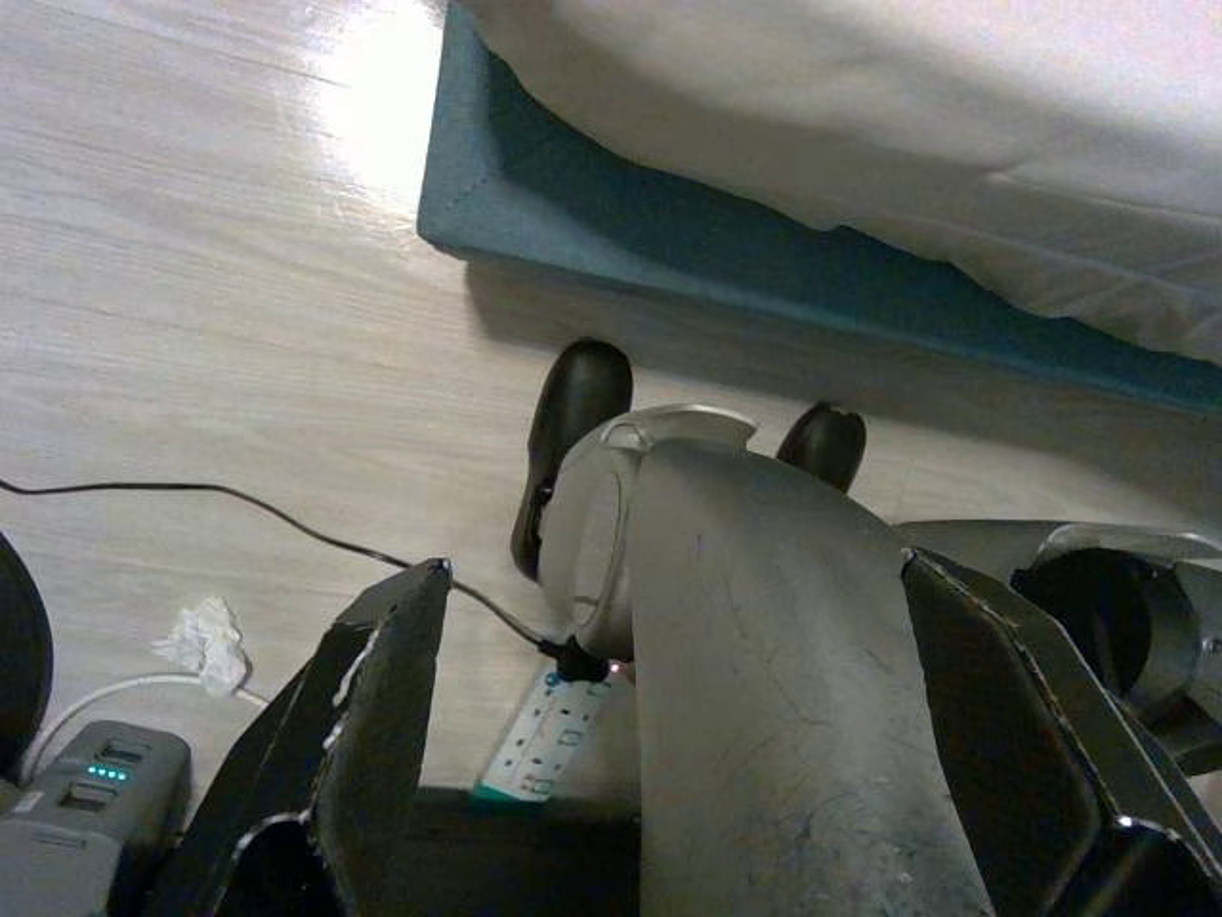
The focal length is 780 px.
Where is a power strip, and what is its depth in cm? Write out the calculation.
Position in the image: (554, 721)
Edges: (513, 718), (573, 751)
Size in the image = sqrt((573 - 513)^2 + (751 - 718)^2) = 68 px
Real size ≈ 5.8 cm
Distance = focal length * real size / size in the image = 780 * 5.8 / 68 = 66.5 cm
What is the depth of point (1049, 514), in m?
0.705
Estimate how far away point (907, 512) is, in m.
0.680
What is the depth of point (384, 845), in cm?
8.5
